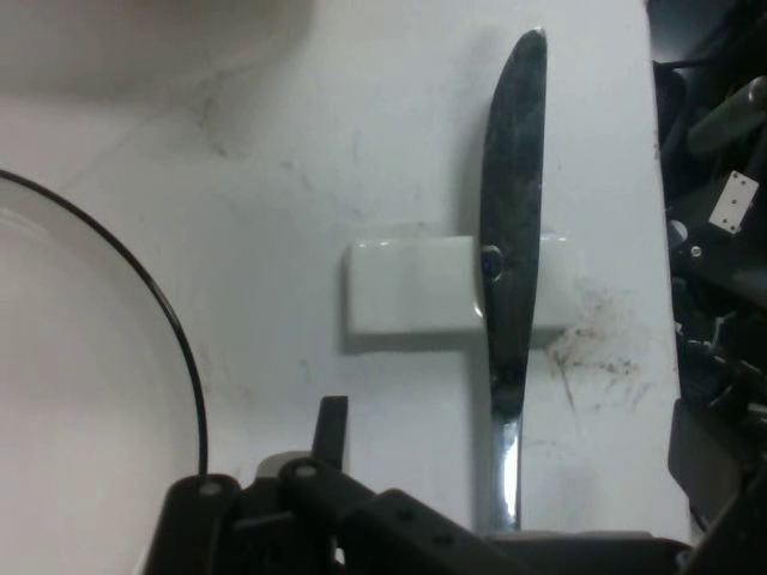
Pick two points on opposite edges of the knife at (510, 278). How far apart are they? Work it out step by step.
Physical size ≈ 1.8 cm
Edge pixels: (477, 277), (537, 280)
Apparent size = √((537 - 477)² + (280 - 277)²) = 60 px
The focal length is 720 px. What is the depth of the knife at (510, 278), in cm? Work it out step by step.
Depth = focal length · physical size / apparent size = 720 · 1.8 / 60 = 21.6 cm
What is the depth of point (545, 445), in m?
0.233
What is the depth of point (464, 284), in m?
0.223
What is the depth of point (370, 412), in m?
0.234
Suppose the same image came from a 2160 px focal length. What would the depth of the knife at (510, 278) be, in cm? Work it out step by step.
Depth = focal length · physical size / apparent size = 2160 · 1.8 / 60 = 64.8 cm
